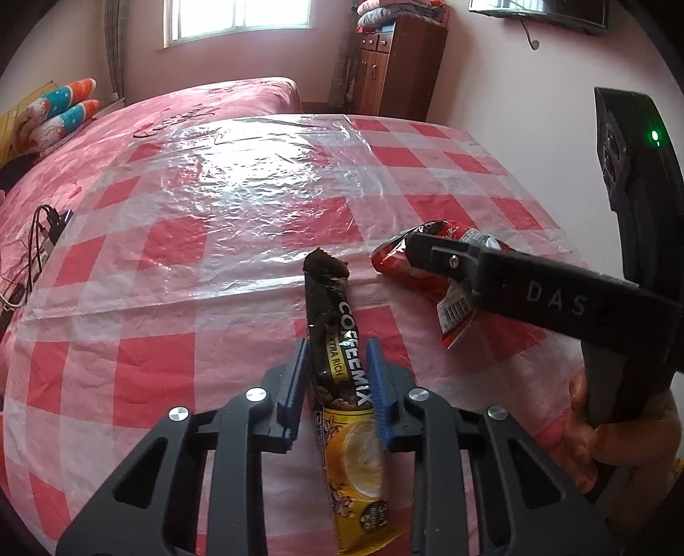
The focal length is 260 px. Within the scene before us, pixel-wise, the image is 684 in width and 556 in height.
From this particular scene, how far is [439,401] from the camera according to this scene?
0.074 meters

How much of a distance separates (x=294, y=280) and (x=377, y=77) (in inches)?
66.41

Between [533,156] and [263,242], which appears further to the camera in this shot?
[533,156]

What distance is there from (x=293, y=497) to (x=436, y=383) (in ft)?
0.300

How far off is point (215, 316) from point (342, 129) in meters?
0.308

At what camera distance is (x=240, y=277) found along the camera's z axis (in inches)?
6.18

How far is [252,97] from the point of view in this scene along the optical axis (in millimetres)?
769

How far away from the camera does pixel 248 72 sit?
175.3 centimetres

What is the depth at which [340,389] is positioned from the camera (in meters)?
0.104

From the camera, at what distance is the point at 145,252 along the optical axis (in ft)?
0.536

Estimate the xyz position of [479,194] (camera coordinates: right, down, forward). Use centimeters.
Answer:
(15.9, -9.6, 25.4)

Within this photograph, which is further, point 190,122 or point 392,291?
point 190,122

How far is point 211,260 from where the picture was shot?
16.4 cm

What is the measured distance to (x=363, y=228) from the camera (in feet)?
0.640

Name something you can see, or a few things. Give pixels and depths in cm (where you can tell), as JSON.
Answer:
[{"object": "charger", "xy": [47, 246]}, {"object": "checked plastic tablecloth", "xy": [240, 205], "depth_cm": 20.2}, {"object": "wooden cabinet", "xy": [398, 64], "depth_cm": 106.5}, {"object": "wrapper", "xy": [449, 300], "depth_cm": 12.0}]

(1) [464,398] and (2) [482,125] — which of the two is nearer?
(1) [464,398]

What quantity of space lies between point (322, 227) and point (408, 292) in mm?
79

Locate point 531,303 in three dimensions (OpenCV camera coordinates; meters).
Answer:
(0.059, 0.007, 0.065)
